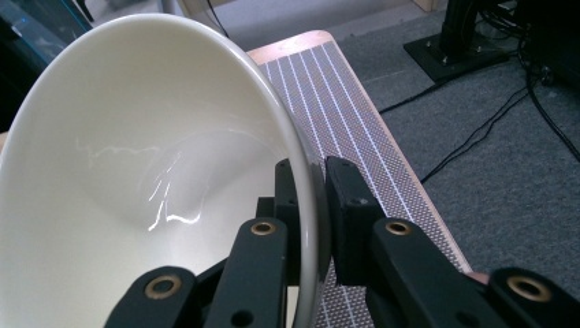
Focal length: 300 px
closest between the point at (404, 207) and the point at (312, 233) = the point at (312, 233)
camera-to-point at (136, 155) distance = 0.18 meters
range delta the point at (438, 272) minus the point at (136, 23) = -0.06 meters
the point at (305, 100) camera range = 0.28 meters
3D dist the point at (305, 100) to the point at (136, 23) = 0.18 meters
